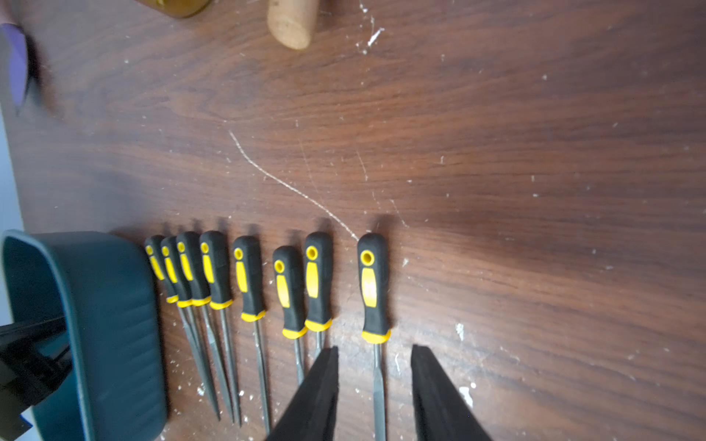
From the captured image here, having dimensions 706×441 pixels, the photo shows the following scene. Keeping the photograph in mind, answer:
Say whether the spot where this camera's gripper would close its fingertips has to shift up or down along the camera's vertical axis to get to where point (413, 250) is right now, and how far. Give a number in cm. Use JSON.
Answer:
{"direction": "up", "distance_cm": 3.6}

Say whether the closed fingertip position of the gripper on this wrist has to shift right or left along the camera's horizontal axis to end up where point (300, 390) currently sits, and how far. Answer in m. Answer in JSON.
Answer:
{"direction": "left", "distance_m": 0.022}

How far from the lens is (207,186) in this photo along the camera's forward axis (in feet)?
0.69

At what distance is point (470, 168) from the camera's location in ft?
0.42

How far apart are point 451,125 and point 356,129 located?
0.181 ft

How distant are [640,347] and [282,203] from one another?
8.08 inches

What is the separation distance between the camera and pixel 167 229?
0.24 m

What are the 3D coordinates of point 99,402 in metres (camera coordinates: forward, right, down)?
(0.231, -0.245, 0.157)

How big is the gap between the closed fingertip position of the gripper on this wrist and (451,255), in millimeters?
70

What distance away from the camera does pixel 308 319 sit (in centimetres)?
17.0

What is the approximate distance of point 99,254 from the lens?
233 mm

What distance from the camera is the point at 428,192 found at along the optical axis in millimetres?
138

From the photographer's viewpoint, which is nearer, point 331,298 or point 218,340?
point 331,298

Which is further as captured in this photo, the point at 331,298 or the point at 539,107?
the point at 331,298

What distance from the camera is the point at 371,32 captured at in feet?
0.46

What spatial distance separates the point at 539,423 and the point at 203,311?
0.26m

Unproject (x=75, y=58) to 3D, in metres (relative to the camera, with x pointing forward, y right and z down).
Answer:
(0.277, -0.322, -0.171)

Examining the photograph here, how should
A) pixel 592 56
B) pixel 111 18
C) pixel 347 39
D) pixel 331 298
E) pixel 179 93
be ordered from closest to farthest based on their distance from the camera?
pixel 592 56
pixel 347 39
pixel 331 298
pixel 179 93
pixel 111 18

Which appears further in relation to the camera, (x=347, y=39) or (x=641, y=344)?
(x=347, y=39)

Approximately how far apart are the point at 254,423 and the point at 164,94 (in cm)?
28.5

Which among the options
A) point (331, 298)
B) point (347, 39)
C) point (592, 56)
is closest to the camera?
point (592, 56)

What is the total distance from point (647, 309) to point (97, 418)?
409mm

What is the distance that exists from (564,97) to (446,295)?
4.13 inches

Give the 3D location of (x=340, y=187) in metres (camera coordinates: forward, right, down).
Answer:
(0.160, -0.013, -0.021)

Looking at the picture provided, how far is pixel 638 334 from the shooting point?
0.11 meters

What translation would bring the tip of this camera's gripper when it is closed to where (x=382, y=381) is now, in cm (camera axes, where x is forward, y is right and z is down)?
(6.6, 0.8, 4.5)

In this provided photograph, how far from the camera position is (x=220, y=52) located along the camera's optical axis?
18.9 centimetres
